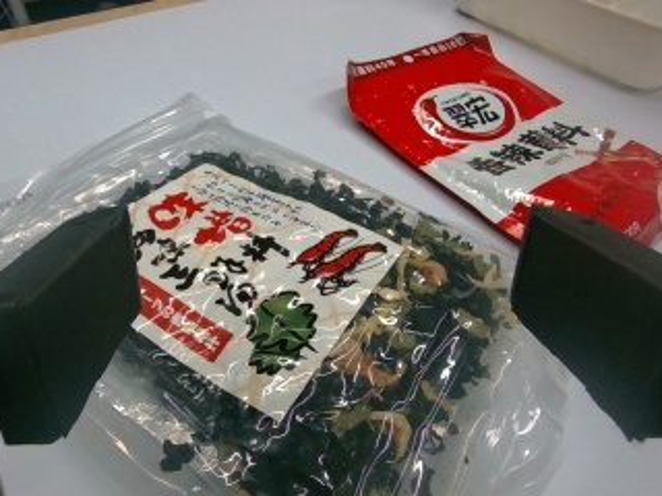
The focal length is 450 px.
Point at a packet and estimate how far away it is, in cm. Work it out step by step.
Position in the image: (476, 127)
Edges: (375, 60), (656, 234)
Size in the image = sqrt((656 - 375)^2 + (234 - 60)^2) = 331 px
Actual size: about 21.1 cm
Depth = focal length * actual size / size in the image = 450 * 21.1 / 331 = 28.7 cm
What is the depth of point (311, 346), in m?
0.163
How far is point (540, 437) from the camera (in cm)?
16.9
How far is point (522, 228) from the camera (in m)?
0.237
